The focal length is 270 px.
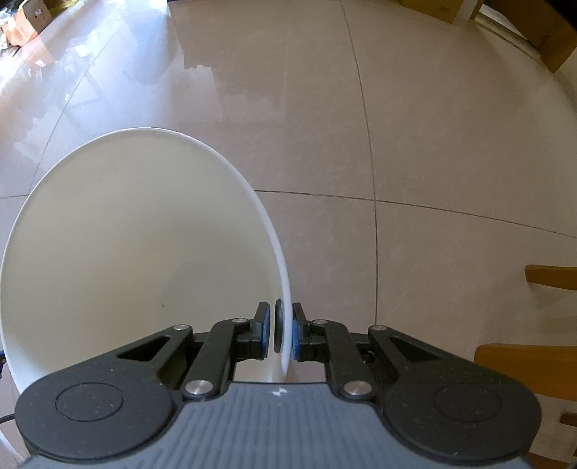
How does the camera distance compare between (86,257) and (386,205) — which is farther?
(386,205)

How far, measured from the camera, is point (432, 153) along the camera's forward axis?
1.485 feet

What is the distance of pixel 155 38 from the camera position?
53.6 cm

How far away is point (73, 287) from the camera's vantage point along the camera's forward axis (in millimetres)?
177

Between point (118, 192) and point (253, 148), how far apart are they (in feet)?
1.013

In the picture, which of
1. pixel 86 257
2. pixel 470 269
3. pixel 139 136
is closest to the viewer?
pixel 139 136

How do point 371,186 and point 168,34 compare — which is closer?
point 371,186

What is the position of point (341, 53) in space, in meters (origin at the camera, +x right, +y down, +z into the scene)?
(0.149, -0.477, 0.514)

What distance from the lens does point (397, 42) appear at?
1.779 ft

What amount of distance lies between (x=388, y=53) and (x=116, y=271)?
29.86 inches

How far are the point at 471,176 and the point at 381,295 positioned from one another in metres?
0.340

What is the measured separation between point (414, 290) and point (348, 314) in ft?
0.397

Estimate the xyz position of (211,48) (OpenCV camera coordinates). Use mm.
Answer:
(-175, -498, 514)

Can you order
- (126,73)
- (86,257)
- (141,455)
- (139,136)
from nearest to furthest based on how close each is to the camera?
(141,455)
(139,136)
(86,257)
(126,73)

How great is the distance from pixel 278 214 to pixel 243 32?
1.778ft

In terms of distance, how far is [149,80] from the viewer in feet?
1.605

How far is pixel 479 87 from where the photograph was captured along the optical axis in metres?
0.520

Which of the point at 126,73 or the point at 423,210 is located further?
the point at 126,73

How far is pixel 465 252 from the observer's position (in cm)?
40.9

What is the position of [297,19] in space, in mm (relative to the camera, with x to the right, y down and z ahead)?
(48, -654, 552)

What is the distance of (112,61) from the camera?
517 mm

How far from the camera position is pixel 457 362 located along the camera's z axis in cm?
6.0

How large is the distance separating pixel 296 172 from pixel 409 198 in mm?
204
